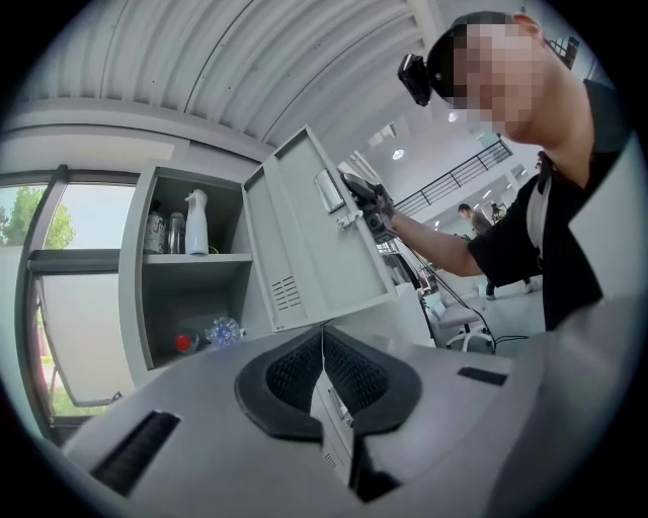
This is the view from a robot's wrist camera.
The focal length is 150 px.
Measured from the camera, the closer of the point at (391,151) and the door located at (304,242) is the door located at (304,242).
The point at (361,282) lies at roughly 24.3 centimeters from the camera.
The camera sees the point at (361,169) at a depth of 512.3 centimeters.
The segment joining the point at (346,123) and the door located at (304,242) has a length of 159.8 centimeters.
